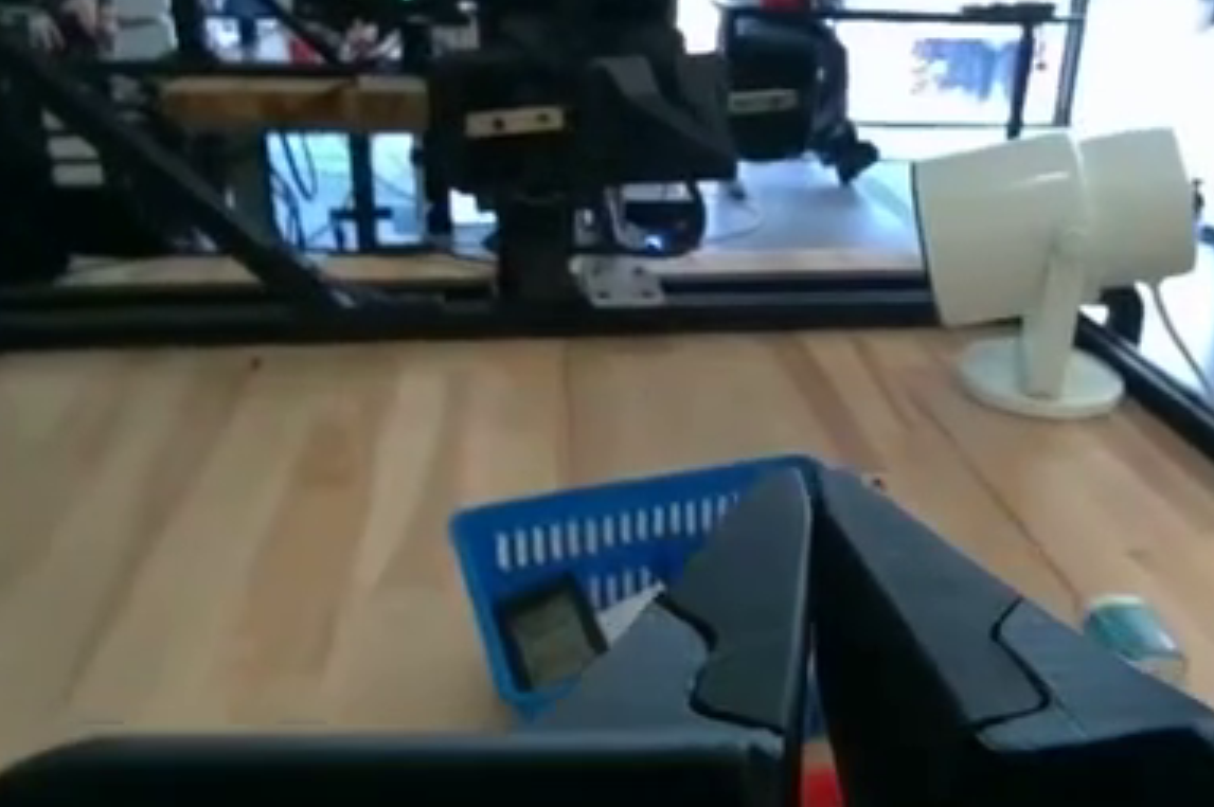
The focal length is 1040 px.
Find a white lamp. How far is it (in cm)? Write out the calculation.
Location: (1056, 223)
Edges: (1043, 138), (1089, 414)
Size in the image = √((1089 − 1043)² + (414 − 138)²) = 280 px
Physical size ≈ 16.5 cm
Depth = focal length × physical size ÷ size in the image = 1040 × 16.5 ÷ 280 = 61.3 cm
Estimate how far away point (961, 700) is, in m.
0.06
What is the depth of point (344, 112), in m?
1.58
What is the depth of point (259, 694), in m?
0.38
